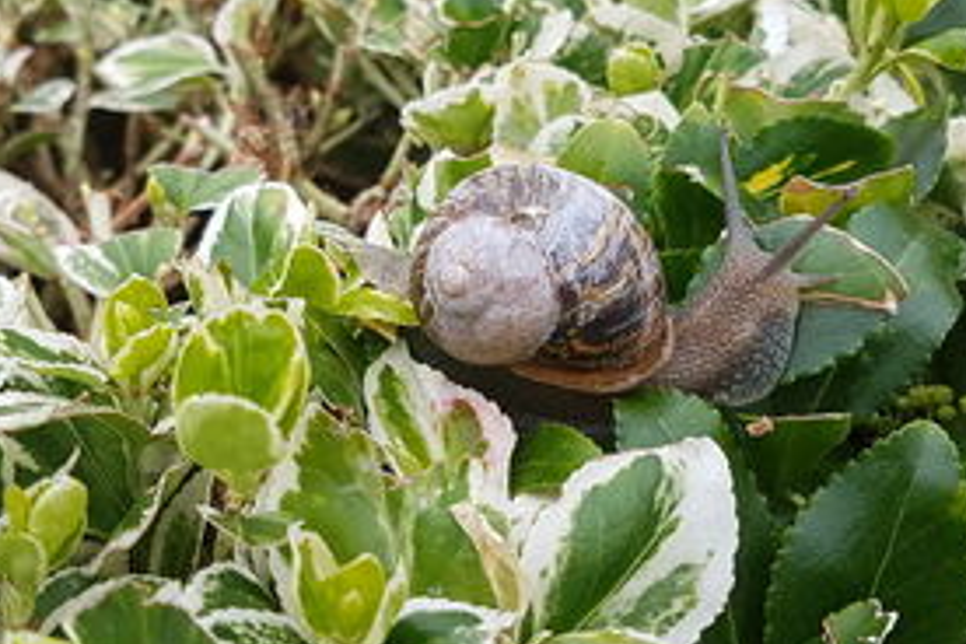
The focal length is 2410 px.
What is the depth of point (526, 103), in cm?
34.8
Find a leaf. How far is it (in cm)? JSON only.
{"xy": [635, 544], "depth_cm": 27.9}
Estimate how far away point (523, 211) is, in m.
0.312
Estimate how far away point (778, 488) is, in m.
0.307
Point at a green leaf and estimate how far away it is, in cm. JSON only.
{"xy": [883, 558], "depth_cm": 28.6}
